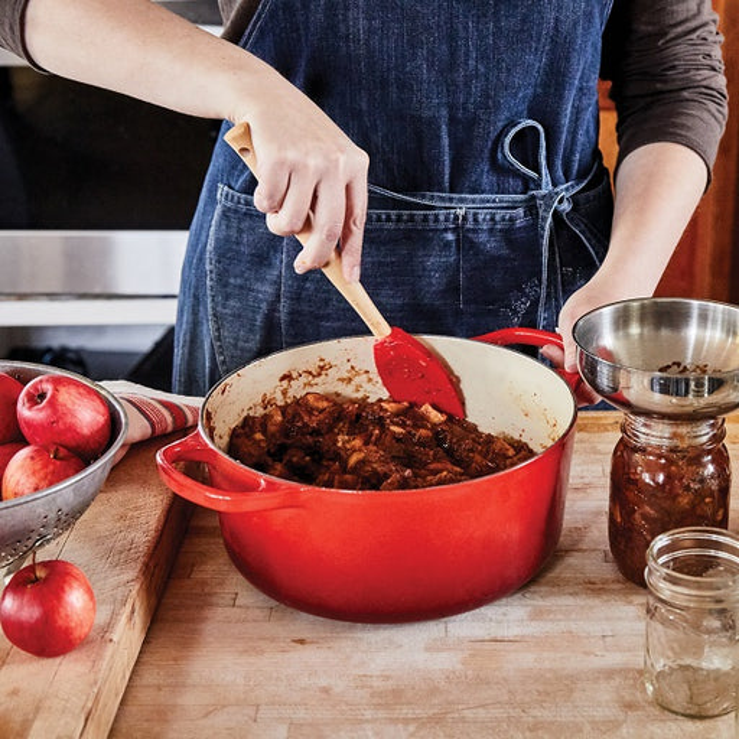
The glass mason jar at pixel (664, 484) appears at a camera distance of 1128 millimetres.
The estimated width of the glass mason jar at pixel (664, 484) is 93 millimetres.
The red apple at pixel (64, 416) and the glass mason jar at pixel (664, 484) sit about 433 millimetres from each other.
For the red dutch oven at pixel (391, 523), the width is 270 millimetres.
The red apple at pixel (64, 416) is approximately 72 millimetres in width.
